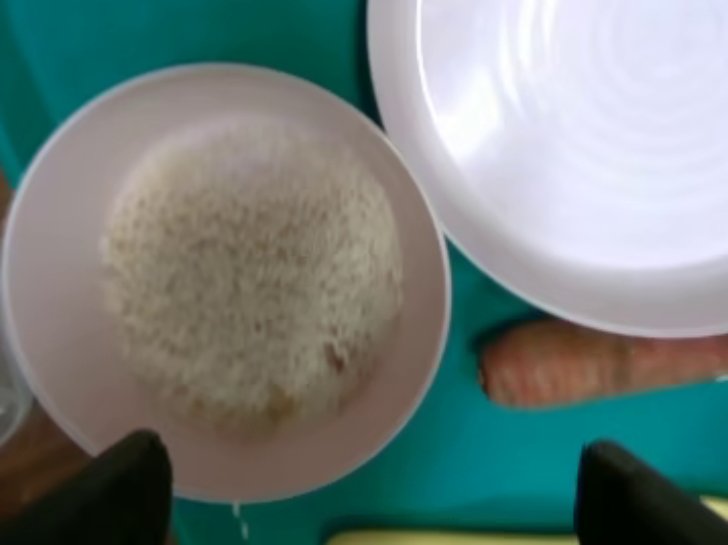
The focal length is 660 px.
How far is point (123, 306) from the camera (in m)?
0.204
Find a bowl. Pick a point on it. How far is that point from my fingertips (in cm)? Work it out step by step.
Where the fingertips would meet: at (369, 465), depth ≈ 9.5 cm
Bowl: at (70, 324), depth ≈ 18.7 cm
Ahead = object depth − fingertip depth = 18.7 − 9.5 = 9.2 cm
Right of the fingertips ≈ -8.6 cm
Down from the fingertips ≈ -0.7 cm
Distance = √(ahead² + right² + down²) = √(9.2² + (-8.6)² + (-0.7)²) = 12.6 cm
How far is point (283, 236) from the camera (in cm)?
20.5
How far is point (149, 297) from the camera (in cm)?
20.7
